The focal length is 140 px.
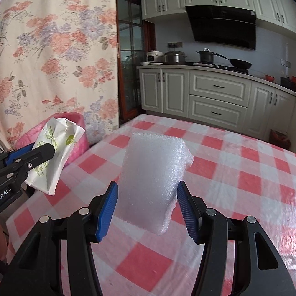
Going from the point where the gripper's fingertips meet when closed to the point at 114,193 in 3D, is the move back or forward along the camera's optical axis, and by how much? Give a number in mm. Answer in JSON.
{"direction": "back", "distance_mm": 25}

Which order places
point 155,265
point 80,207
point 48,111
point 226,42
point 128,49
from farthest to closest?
point 128,49 > point 226,42 > point 48,111 > point 80,207 > point 155,265

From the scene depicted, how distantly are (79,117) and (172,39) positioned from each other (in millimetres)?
2253

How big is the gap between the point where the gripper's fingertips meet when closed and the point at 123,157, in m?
0.213

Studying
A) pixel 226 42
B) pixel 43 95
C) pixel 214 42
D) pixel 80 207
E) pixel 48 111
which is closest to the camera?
pixel 80 207

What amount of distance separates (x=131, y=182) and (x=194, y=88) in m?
1.702

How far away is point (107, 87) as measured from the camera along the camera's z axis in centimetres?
68.1

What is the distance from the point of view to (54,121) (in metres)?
0.141

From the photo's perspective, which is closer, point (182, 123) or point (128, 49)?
point (182, 123)

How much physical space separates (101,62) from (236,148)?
704 mm

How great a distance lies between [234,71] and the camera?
3.846 feet

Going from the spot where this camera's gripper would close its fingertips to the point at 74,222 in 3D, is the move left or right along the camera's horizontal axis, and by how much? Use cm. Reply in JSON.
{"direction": "left", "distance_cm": 4.0}

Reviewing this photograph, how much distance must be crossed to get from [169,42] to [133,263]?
2566 millimetres

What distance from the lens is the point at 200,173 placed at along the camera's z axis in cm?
27.1

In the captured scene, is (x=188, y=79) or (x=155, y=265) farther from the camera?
(x=188, y=79)

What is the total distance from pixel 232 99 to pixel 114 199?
1.656 metres

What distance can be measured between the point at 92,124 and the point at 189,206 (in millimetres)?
699

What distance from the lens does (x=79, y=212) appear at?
7.0cm

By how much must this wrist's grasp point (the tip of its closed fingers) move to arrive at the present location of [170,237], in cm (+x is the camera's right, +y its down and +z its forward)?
(3.3, 8.9, 4.0)

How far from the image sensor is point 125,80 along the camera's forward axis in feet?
6.531

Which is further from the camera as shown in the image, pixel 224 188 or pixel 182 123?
pixel 182 123

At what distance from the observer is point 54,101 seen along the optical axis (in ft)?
1.580

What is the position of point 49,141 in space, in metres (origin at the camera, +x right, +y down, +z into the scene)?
(-0.116, -0.009, 0.136)

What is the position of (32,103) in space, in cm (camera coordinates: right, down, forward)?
(-46.1, -18.2, 40.0)

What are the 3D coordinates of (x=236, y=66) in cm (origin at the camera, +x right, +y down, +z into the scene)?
(107.3, -98.5, 123.3)

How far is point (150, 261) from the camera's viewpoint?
5.56 inches

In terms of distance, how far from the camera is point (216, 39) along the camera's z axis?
1.301 metres
